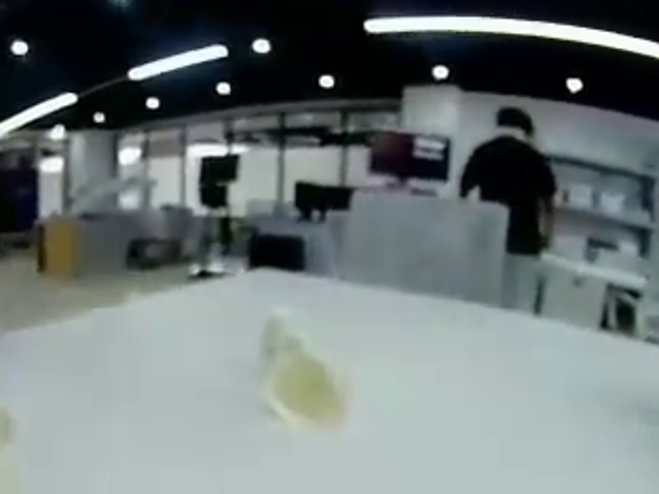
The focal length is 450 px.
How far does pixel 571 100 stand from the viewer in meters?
4.451

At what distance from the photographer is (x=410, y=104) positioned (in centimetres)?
535.7

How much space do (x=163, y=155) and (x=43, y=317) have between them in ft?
10.316

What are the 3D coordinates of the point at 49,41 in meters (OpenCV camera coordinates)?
(-2.648, -2.312, 3.618)

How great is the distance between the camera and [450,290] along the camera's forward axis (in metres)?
1.113

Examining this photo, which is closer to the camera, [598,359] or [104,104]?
[598,359]

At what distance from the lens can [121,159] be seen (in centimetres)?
557.3

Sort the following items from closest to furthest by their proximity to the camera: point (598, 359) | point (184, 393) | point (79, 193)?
point (184, 393) < point (598, 359) < point (79, 193)

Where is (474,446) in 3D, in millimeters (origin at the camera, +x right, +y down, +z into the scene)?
(146, 182, 386)

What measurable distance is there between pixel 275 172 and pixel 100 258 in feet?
8.509

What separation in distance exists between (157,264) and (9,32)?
3.576 m

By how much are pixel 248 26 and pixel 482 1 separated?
2.215 m

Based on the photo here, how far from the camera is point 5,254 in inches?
201.01

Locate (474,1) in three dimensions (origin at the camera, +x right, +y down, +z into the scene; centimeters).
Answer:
(127.7, -212.2, 325.2)

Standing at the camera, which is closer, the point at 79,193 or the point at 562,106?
the point at 562,106

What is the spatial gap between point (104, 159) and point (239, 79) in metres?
2.106

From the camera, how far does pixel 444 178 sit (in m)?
3.208

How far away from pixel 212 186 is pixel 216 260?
1.156 meters

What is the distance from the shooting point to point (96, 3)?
3158mm

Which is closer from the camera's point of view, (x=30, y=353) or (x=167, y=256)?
(x=30, y=353)

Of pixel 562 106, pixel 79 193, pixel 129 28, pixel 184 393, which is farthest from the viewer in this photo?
pixel 79 193

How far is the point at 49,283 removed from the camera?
15.181 ft

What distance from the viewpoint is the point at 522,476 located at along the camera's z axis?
0.337 m
